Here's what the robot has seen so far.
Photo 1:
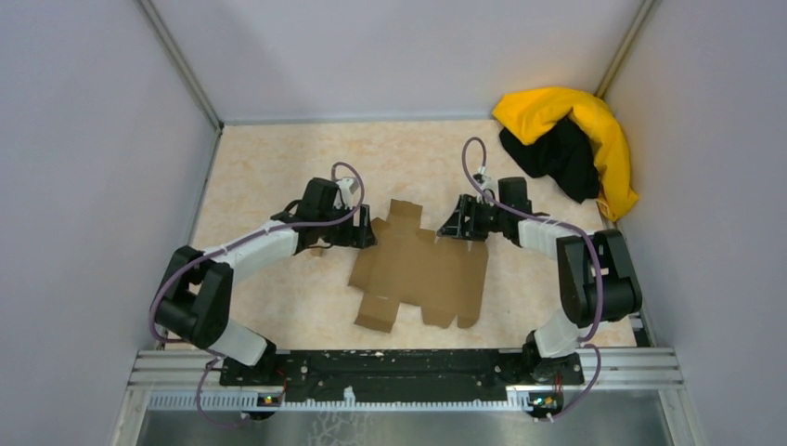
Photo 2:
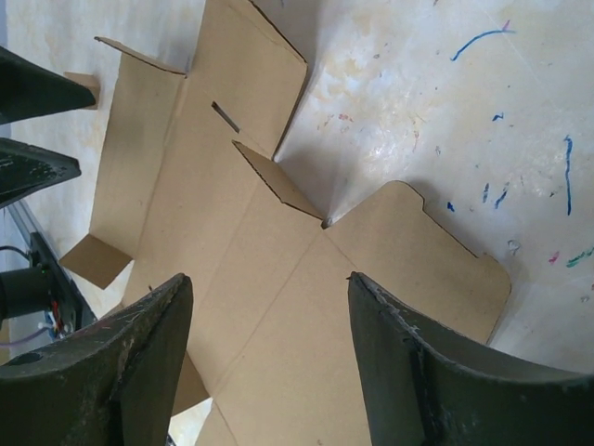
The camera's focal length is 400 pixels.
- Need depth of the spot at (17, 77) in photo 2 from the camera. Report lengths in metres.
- 0.267 m
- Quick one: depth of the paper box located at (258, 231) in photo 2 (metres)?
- 0.234 m
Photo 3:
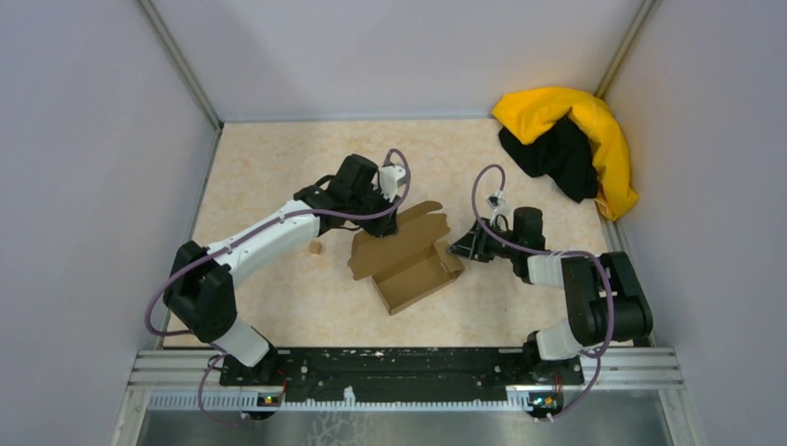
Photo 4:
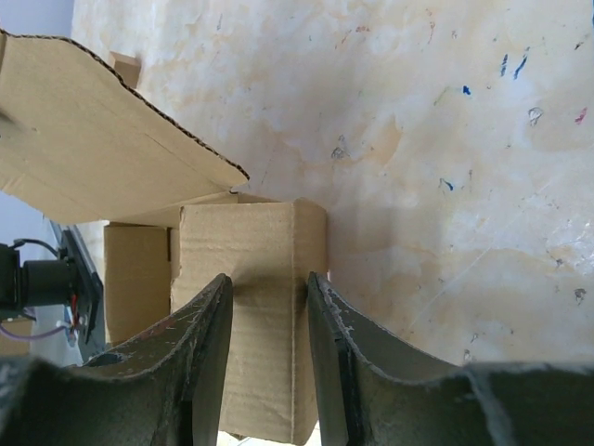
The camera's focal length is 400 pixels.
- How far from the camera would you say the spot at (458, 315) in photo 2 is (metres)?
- 0.159 m
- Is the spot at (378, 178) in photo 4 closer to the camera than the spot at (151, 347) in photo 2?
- no
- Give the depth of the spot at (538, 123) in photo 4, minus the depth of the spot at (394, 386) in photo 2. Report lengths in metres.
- 0.034 m
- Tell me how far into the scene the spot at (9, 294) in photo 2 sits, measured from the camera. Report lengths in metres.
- 0.487 m
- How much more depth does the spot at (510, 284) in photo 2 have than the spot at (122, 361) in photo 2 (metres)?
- 0.065 m
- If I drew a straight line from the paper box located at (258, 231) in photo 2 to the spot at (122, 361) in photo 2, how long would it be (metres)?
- 0.157 m
